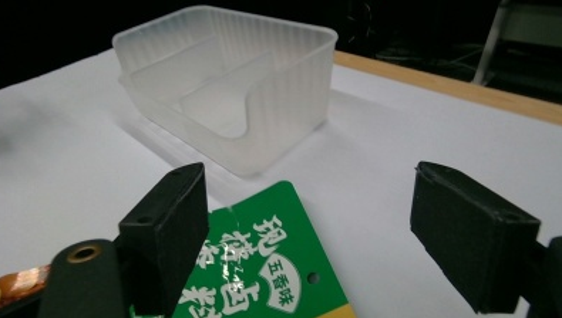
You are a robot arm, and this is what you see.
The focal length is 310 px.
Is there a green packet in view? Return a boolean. true
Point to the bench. (x=421, y=131)
